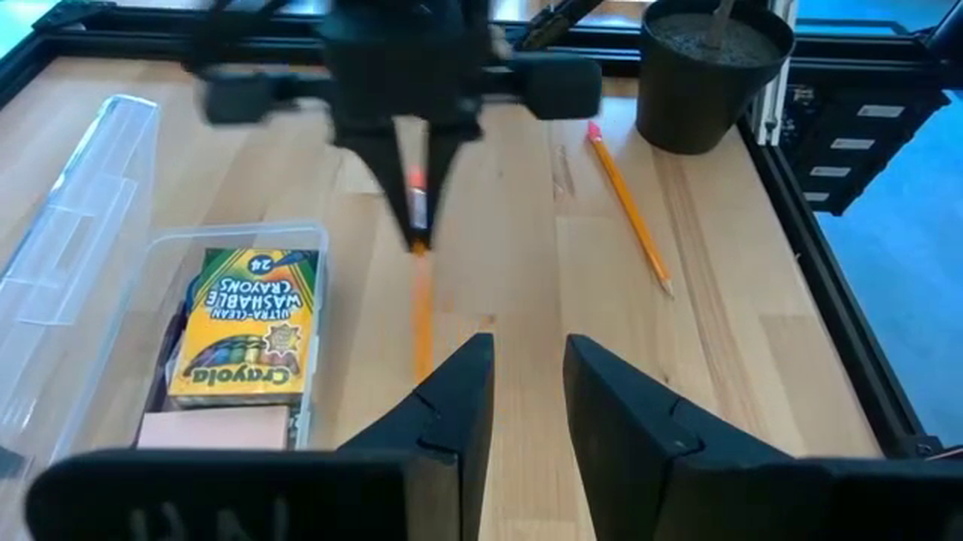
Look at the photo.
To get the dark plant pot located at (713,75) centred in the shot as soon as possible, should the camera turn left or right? right
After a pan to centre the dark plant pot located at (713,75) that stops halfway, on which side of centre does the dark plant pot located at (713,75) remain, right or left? right
